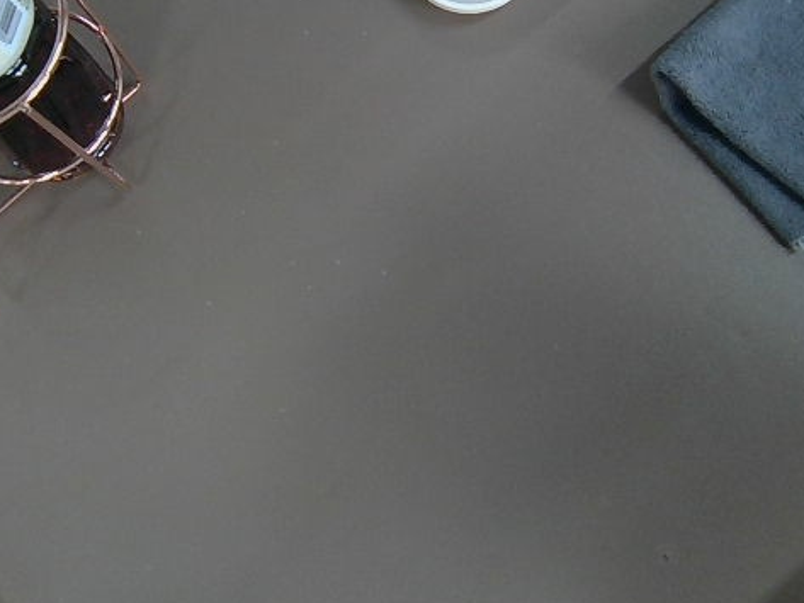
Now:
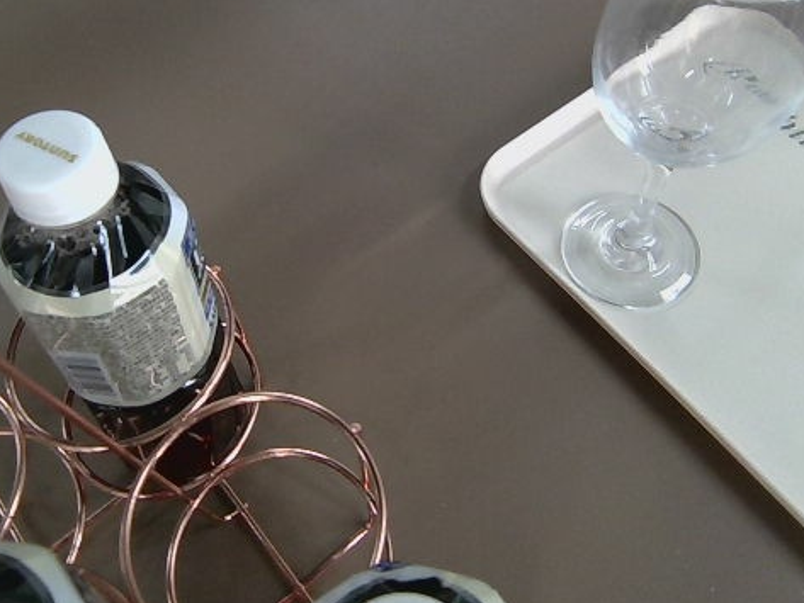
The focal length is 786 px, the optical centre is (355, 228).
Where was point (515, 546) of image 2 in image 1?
out of view
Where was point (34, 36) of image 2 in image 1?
out of view
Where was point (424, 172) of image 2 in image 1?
out of view
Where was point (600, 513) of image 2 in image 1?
out of view
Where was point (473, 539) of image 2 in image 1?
out of view
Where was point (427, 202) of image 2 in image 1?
out of view
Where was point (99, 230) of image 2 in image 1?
out of view
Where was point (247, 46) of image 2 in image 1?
out of view
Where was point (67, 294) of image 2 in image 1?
out of view
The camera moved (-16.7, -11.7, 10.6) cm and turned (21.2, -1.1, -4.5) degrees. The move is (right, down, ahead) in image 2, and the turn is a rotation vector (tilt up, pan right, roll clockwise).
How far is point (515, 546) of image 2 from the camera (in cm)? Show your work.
Match in image 1: out of view, so can't triangulate
Depth by eye: about 34.6 cm
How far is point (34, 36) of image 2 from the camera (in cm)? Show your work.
Match in image 1: out of view, so can't triangulate
Depth by eye: about 56.0 cm
